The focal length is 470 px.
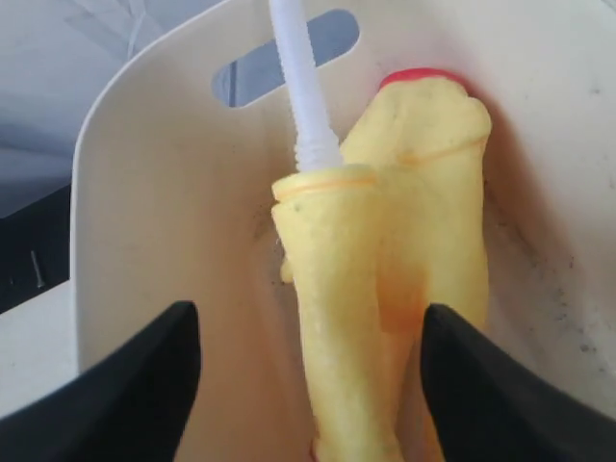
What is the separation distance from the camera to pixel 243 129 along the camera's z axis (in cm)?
23.9

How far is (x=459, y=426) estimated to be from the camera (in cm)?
9.4

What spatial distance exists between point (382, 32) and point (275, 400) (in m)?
0.183

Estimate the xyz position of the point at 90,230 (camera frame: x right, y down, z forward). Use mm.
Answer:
(-74, 7, 163)

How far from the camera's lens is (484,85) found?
0.210m

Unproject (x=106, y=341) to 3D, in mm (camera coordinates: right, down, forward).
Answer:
(-60, 39, 143)

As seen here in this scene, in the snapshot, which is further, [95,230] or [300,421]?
[300,421]

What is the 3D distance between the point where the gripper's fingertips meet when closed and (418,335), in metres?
0.065

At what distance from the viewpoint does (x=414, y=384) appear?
16.6cm

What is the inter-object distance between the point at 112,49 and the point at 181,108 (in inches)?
8.56

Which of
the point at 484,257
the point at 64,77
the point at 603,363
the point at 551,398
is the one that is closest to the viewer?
the point at 551,398

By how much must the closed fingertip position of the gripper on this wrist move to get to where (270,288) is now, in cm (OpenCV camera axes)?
(-2.3, 1.5, 16.0)

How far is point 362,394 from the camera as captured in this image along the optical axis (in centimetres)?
12.8

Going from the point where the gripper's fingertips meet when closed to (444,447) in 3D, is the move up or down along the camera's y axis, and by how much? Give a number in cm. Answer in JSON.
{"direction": "down", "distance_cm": 1.9}

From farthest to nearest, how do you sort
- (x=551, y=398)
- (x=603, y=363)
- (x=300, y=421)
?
(x=300, y=421) > (x=603, y=363) > (x=551, y=398)

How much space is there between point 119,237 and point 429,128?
5.18 inches

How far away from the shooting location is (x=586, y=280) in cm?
21.8

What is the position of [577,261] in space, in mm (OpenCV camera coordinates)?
(122, 23, 216)

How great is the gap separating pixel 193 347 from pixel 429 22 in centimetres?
16.9

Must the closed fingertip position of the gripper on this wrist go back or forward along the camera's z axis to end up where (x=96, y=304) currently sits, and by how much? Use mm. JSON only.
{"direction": "forward", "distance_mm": 28}

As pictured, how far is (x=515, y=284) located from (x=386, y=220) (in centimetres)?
10.6

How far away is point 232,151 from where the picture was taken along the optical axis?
239 millimetres

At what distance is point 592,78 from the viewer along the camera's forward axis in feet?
0.489

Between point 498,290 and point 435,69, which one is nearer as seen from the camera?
point 435,69

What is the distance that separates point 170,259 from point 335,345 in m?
0.089

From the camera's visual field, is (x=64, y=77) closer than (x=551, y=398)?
No

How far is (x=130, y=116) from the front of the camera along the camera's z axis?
196 mm
